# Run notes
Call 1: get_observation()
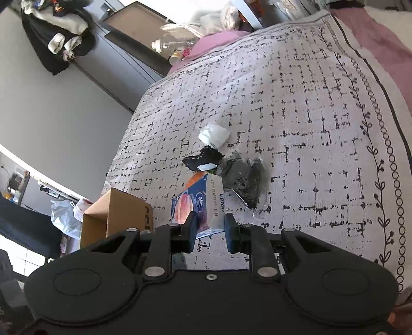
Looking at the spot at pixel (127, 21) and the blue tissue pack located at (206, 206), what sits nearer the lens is the blue tissue pack located at (206, 206).
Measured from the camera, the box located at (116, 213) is 11.4 inches away.
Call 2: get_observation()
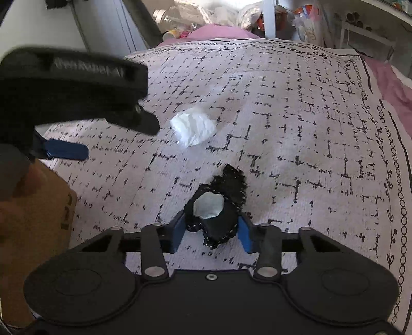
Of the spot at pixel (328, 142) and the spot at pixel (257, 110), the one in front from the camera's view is the spot at pixel (328, 142).
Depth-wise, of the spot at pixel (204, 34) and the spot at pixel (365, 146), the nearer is the spot at pixel (365, 146).
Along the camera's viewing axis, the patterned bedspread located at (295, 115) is 8.9 inches out.
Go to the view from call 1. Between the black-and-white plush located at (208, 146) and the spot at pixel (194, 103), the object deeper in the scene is the spot at pixel (194, 103).
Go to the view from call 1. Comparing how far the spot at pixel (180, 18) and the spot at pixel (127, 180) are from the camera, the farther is the spot at pixel (180, 18).
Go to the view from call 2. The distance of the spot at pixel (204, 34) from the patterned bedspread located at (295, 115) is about 20.7 inches.
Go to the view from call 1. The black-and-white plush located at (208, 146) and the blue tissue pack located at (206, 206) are 5.2 inches apart.
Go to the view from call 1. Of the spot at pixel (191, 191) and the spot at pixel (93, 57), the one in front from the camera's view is the spot at pixel (191, 191).
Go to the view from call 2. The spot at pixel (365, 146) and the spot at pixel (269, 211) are 6.4 inches apart.
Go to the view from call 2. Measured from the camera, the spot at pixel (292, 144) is 7.9 inches away.
